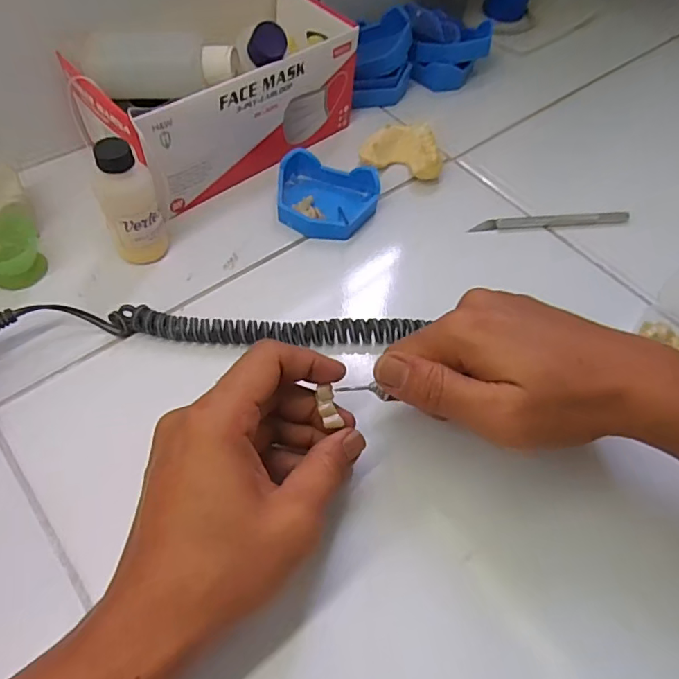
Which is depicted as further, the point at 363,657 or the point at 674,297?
the point at 674,297

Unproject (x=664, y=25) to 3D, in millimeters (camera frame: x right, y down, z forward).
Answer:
(401, -388, 635)

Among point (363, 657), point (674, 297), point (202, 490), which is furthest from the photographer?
point (674, 297)

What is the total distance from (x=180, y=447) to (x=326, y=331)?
0.14m

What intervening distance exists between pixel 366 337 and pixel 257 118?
187 millimetres

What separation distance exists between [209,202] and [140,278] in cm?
8.8

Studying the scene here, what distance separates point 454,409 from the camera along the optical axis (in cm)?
24.9

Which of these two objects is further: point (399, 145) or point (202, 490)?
point (399, 145)

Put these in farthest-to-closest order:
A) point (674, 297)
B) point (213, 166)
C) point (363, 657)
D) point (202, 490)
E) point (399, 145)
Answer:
1. point (674, 297)
2. point (399, 145)
3. point (213, 166)
4. point (363, 657)
5. point (202, 490)

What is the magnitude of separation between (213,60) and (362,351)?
22.7cm

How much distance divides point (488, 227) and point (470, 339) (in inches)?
7.36

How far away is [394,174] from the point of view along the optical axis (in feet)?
1.44

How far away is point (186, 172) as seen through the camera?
374 millimetres

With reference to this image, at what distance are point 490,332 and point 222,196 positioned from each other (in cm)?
25.2

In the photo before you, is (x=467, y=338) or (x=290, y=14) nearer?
(x=467, y=338)

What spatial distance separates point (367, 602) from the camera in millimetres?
259

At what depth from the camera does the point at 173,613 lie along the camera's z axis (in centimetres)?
19.3

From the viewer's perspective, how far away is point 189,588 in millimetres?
196

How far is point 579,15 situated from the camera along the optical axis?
0.61 metres

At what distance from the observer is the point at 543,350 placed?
9.81 inches

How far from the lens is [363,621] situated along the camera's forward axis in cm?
25.5

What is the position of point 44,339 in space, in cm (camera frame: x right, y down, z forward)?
(-19.4, 0.0, 33.8)

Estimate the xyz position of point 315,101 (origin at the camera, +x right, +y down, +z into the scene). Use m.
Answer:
(-0.020, -0.195, 0.421)
